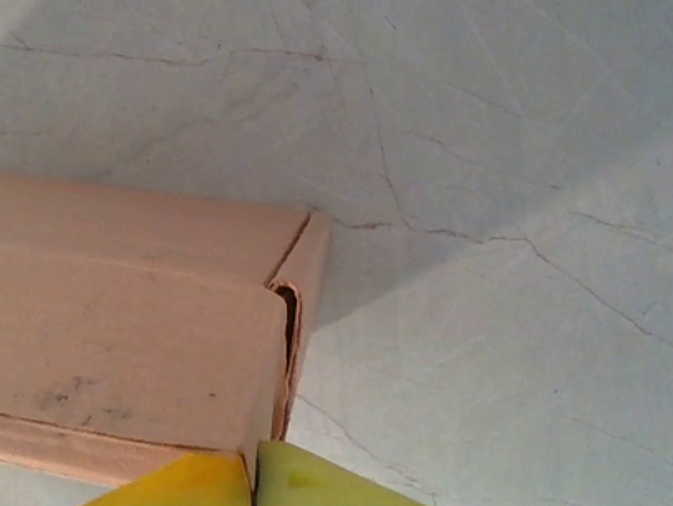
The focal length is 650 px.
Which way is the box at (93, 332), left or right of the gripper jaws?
Left

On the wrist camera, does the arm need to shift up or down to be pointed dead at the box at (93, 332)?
Up

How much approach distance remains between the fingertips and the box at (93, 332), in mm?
Around 16 millimeters

